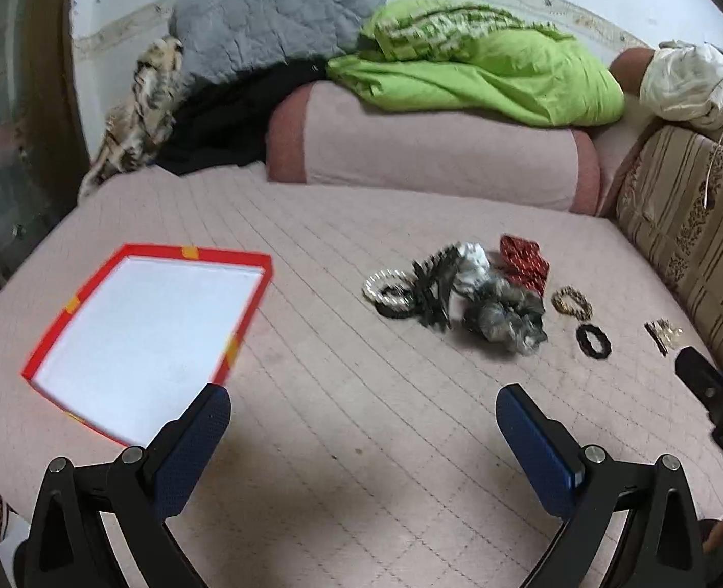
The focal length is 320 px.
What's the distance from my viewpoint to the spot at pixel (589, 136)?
24.0 inches
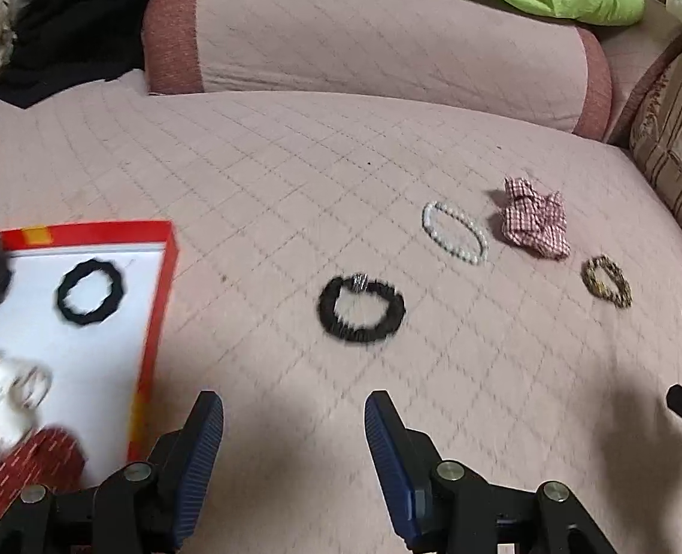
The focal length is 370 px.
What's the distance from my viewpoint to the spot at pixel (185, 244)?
10.3 inches
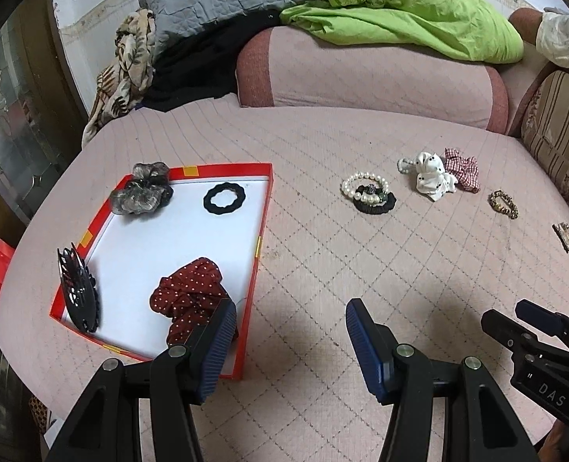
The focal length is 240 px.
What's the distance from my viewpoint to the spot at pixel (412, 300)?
8.4 inches
